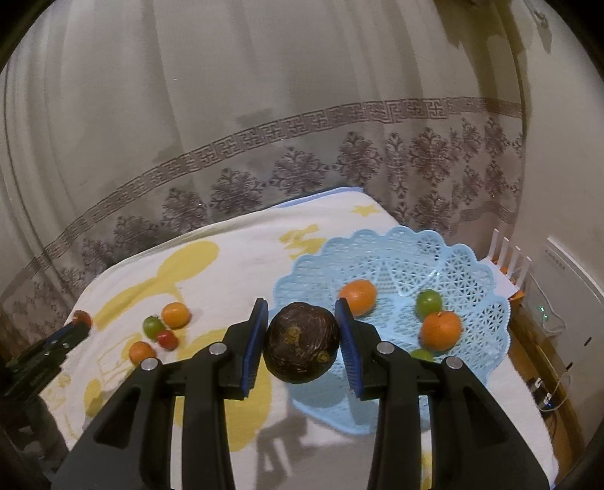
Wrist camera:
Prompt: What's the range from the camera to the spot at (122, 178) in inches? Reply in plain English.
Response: I'd say 17.0 inches.

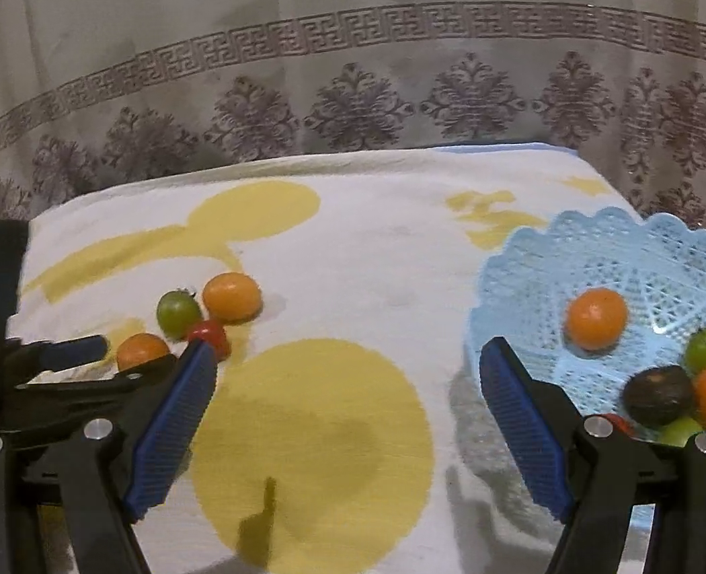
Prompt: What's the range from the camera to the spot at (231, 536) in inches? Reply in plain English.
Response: I'd say 6.9 inches.

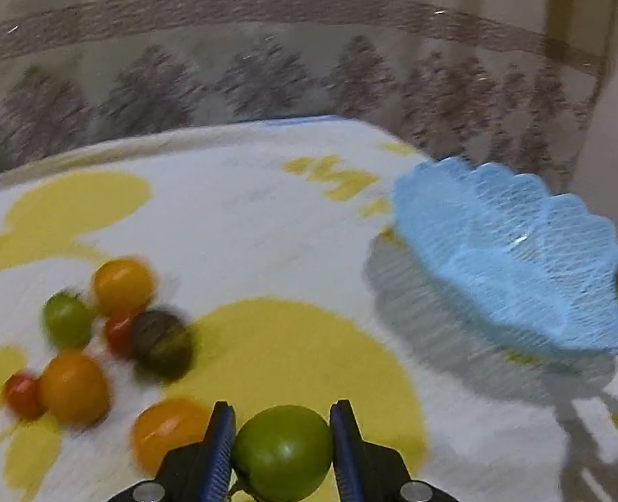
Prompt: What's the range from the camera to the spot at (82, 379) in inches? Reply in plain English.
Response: I'd say 7.0 inches.

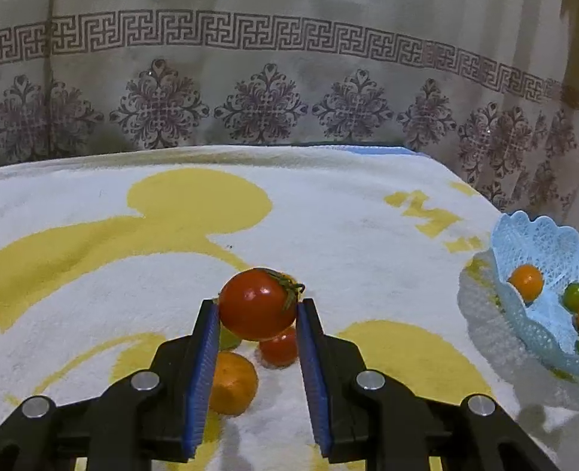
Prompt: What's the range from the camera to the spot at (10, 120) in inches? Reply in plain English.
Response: I'd say 15.0 inches.

